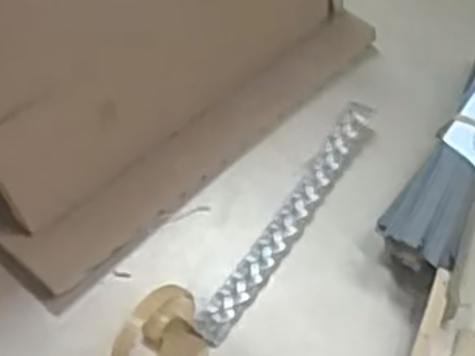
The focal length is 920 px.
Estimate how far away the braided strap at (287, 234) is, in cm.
40.7
